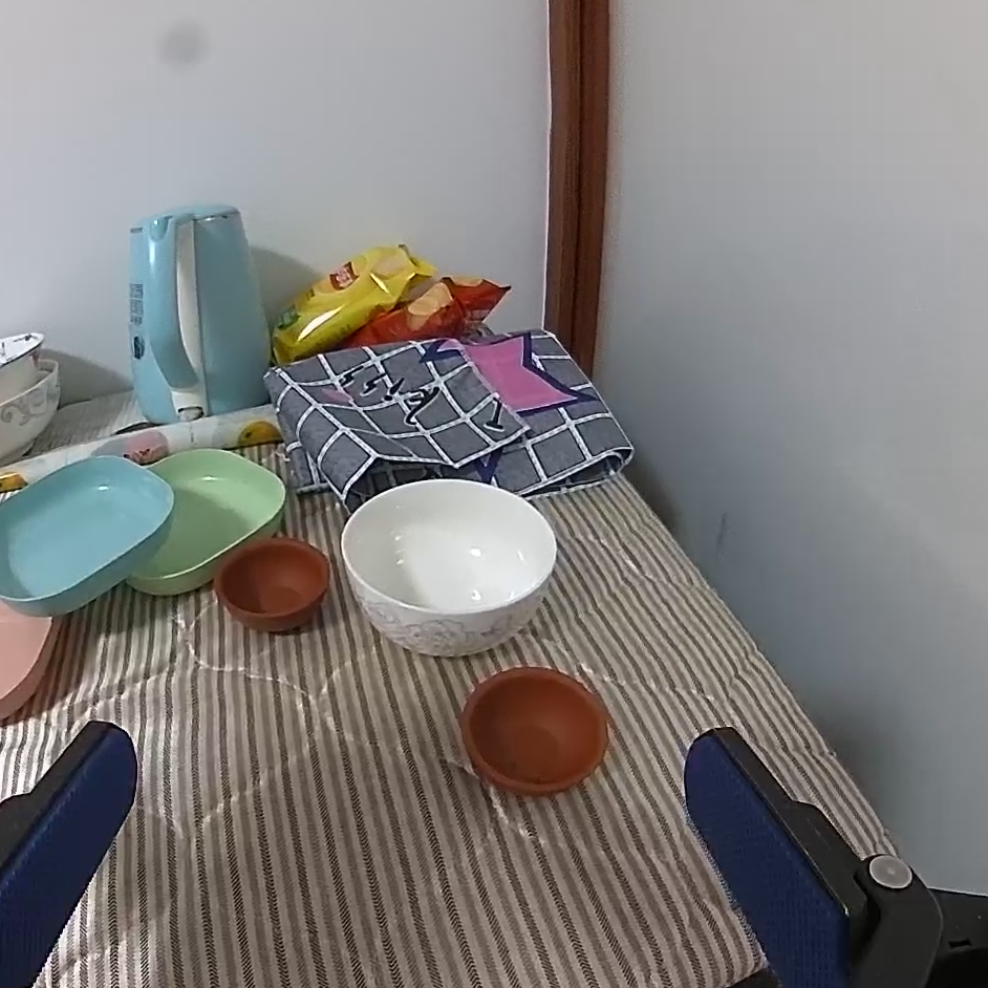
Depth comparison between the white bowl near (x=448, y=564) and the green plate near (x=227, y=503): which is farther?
the green plate
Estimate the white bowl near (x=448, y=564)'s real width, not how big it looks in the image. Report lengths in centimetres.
11.9 centimetres
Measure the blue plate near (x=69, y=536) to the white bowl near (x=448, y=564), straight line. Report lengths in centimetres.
26.8 centimetres
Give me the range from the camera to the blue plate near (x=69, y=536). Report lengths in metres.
0.416 metres
